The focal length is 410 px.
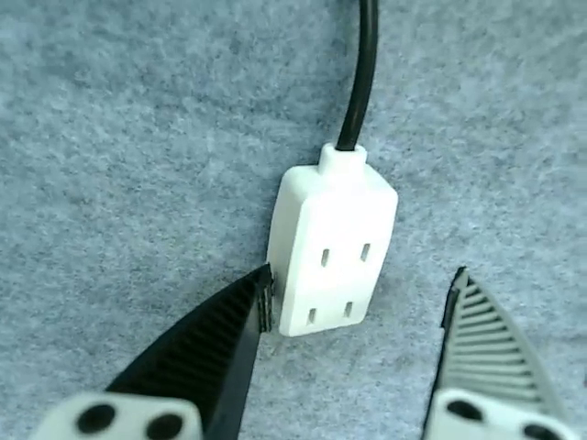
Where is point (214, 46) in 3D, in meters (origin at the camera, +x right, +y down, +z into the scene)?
(-0.019, -0.042, 0.101)

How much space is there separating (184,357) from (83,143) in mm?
65

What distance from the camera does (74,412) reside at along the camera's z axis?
72 millimetres

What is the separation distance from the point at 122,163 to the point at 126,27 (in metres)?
0.037

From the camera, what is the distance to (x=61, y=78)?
4.09 inches

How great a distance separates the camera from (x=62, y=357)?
0.543 ft

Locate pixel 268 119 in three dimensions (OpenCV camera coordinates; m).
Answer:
(-0.007, -0.027, 0.112)

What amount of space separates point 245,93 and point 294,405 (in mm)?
145

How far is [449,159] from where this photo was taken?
12.0 cm

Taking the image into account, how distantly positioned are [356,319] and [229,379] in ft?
0.159

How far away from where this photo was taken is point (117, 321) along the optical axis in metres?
0.154

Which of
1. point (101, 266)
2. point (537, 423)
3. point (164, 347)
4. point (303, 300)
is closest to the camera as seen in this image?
point (537, 423)

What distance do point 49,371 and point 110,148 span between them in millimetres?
110

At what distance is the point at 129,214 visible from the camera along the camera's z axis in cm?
12.8

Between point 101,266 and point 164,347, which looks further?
point 101,266

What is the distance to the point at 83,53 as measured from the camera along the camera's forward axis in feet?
0.330

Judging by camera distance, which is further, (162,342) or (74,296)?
(74,296)

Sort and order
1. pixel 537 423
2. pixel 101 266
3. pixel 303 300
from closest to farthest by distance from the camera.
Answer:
1. pixel 537 423
2. pixel 303 300
3. pixel 101 266

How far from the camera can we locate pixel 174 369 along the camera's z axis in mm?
88

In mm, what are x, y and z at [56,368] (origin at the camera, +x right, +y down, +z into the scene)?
(-97, 60, 169)

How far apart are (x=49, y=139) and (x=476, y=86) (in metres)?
0.115

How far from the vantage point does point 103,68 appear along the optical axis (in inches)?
4.05

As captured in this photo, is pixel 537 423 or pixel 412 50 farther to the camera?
pixel 412 50
